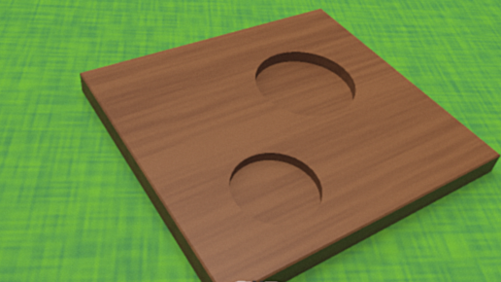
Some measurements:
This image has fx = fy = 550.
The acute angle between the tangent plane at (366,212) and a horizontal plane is 0°.
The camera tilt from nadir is 46°.
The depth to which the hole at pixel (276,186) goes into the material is 0.4 centimetres.
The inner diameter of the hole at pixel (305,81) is 3.7 centimetres.
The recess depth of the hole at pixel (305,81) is 0.5 centimetres.
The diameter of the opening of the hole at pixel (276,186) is 2.8 centimetres.
